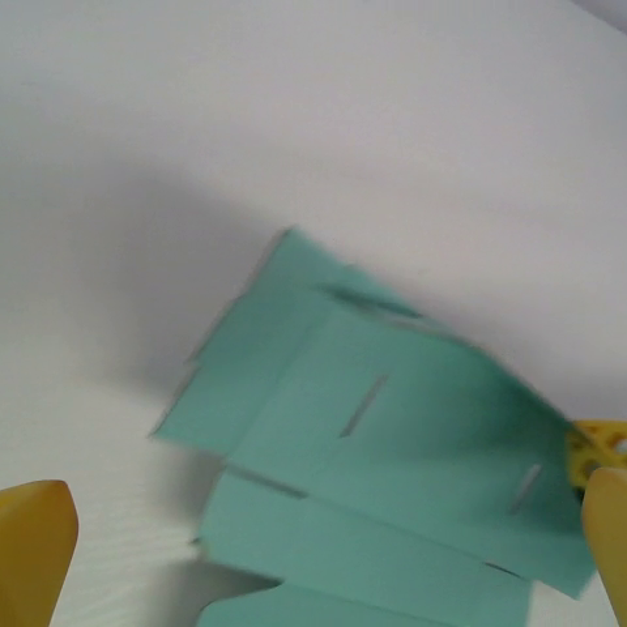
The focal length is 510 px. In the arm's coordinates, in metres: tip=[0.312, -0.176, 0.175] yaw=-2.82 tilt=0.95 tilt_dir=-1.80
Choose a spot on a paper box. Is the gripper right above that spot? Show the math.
Paper box: at (392, 446)
Spot straight below the gripper: (101, 485)
Offset right in the picture ≈ 0.115 m
Offset up in the picture ≈ 0.019 m
Picture right, in the arm's axes = (cos(yaw), sin(yaw)) = (cos(-2.82), sin(-2.82)) = (-0.949, -0.316)
Picture up, in the arm's axes = (-sin(yaw), cos(yaw)) = (0.316, -0.949)
Move = offset right * picture right + offset up * picture up = 0.115 * (-0.949, -0.316) + 0.019 * (0.316, -0.949) = (-0.103, -0.054) m
Goal = tip + move = (0.312, -0.176) + (-0.103, -0.054) = (0.209, -0.230) m
Distance to move = sqrt((-0.103)^2 + (-0.054)^2) = 0.116 m
Lined up (within 0.02 m)? 0.116 >= 0.02, so no
